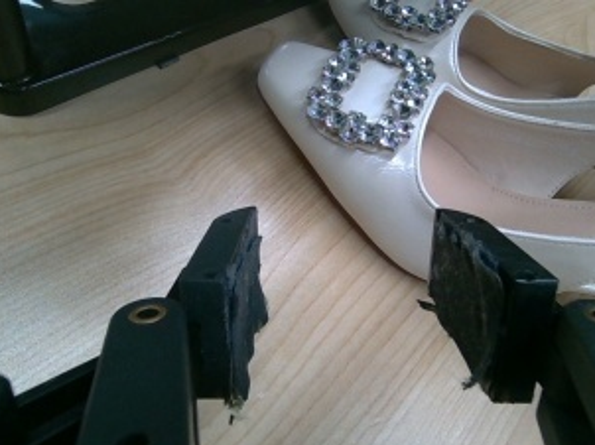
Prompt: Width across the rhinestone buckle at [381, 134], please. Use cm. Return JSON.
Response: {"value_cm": 4.0}

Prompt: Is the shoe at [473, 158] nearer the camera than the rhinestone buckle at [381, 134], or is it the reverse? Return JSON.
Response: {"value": "rhinestone buckle"}

